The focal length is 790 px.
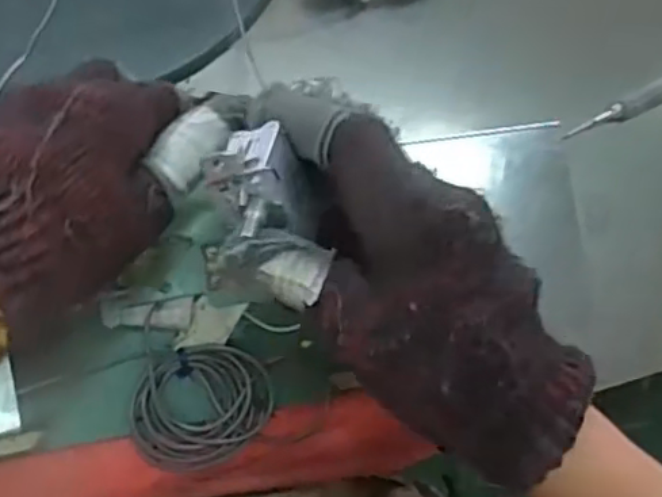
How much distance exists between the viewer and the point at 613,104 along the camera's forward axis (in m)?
0.533

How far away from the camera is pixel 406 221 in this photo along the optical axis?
276mm

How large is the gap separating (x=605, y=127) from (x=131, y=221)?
34.9 centimetres

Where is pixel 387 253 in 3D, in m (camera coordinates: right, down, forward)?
(0.019, 0.002, 0.277)

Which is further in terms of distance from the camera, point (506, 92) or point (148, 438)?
point (506, 92)

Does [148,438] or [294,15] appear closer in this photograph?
[148,438]

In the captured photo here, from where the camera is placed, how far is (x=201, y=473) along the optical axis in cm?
41.8

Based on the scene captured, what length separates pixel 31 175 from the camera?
28.9cm

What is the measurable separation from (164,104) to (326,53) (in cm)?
19.4

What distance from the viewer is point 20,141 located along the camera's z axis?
0.293 meters

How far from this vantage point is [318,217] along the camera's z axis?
0.326 m

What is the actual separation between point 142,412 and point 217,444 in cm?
4.6

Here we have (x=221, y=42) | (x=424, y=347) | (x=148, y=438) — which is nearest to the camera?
(x=424, y=347)

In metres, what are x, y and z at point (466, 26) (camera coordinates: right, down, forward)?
(0.084, -0.140, 0.530)

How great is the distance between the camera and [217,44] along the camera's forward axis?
474 millimetres

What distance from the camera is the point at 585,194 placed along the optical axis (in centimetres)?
54.1

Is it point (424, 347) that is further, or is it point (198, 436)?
point (198, 436)

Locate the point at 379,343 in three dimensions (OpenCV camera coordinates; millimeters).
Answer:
(17, 33, 273)

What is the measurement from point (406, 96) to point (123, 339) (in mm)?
235

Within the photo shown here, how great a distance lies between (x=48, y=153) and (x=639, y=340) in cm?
39.7

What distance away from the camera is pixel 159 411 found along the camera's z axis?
428mm

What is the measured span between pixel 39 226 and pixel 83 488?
0.193 metres

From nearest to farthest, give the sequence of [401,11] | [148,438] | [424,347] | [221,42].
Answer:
[424,347] < [148,438] < [221,42] < [401,11]
